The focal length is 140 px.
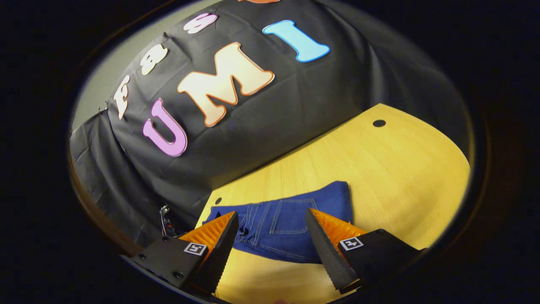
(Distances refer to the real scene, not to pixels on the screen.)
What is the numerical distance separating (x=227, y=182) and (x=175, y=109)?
0.553 metres

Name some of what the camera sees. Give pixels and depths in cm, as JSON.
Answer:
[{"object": "waist", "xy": [274, 223], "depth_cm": 32.3}]

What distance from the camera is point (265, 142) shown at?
0.633 m

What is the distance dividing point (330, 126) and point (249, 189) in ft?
1.660

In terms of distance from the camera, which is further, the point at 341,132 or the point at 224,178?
the point at 224,178

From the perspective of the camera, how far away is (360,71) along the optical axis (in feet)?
1.420

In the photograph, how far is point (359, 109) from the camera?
53.8 cm

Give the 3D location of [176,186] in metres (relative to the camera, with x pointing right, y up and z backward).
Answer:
(-0.673, -0.254, -0.780)

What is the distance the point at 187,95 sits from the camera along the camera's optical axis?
51.2 centimetres

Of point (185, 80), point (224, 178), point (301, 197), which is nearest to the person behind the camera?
point (301, 197)

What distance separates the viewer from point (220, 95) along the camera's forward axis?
523mm

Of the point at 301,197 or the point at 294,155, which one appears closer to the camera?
the point at 301,197

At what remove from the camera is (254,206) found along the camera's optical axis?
410 mm

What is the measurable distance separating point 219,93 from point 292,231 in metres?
0.636

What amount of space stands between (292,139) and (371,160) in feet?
1.230

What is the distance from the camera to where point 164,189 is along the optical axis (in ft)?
2.619

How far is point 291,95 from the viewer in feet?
1.716

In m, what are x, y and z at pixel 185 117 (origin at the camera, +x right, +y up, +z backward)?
(-0.426, 0.217, -0.563)
